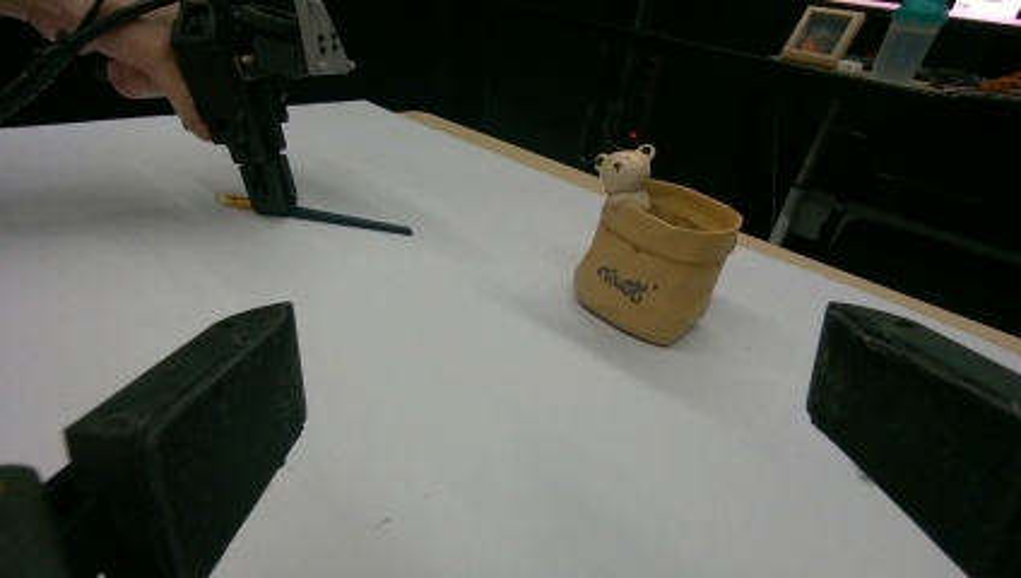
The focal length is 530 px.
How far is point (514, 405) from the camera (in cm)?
25.4
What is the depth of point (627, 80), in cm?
192.7
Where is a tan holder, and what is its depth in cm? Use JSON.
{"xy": [646, 273], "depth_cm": 29.2}
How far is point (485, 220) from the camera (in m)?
0.43
